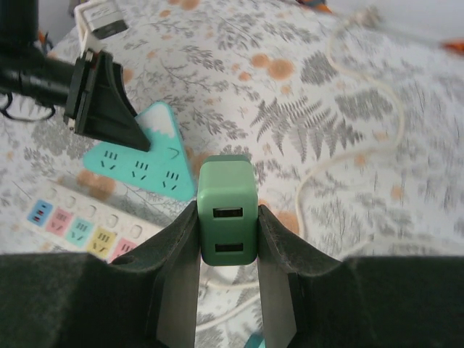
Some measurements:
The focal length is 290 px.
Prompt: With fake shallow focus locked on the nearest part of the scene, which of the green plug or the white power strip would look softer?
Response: the white power strip

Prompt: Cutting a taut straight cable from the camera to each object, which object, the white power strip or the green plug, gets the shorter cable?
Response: the green plug

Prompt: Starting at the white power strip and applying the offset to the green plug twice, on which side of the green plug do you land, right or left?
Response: right

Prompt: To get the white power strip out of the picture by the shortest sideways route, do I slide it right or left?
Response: left

